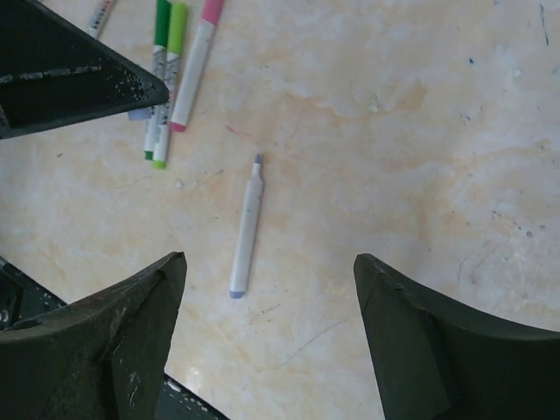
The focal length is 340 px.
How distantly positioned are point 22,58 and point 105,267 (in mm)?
225

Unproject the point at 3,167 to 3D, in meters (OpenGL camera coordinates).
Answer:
(-0.332, 0.054, -0.407)

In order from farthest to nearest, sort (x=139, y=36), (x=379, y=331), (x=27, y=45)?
1. (x=139, y=36)
2. (x=27, y=45)
3. (x=379, y=331)

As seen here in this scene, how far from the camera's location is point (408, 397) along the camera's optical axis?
3.62 inches

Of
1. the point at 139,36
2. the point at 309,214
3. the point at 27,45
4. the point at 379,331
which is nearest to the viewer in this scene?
the point at 379,331

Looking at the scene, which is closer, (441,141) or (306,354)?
(441,141)

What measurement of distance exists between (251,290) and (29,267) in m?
0.29

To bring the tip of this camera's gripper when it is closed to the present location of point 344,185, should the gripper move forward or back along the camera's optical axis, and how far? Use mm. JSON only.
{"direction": "forward", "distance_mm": 91}

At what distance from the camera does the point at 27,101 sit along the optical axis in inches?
6.29

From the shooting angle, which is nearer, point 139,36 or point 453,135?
point 453,135

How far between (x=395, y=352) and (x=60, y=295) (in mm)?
379

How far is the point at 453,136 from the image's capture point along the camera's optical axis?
8.34 inches

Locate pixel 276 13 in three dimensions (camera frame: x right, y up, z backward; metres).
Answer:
(-0.003, 0.153, -0.261)

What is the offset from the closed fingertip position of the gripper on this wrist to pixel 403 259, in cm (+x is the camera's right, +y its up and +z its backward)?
(8.5, -1.0, -7.5)

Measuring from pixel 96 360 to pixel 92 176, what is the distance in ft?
1.03

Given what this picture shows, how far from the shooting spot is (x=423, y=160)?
0.22 m

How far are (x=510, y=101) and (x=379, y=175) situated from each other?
0.09 meters

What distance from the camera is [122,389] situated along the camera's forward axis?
8.8 cm

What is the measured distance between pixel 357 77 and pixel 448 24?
2.45 inches

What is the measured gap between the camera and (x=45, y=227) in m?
0.37

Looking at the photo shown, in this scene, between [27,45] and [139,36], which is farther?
[139,36]

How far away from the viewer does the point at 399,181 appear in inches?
8.86

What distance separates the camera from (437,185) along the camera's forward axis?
21.6cm

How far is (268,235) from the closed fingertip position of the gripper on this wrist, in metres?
0.12

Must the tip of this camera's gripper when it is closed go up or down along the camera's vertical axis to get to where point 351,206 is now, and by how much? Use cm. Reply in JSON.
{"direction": "up", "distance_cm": 2.5}

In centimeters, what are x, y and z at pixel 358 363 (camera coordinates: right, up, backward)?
(5.4, -10.4, -23.5)

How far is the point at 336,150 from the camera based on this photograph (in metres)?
0.24
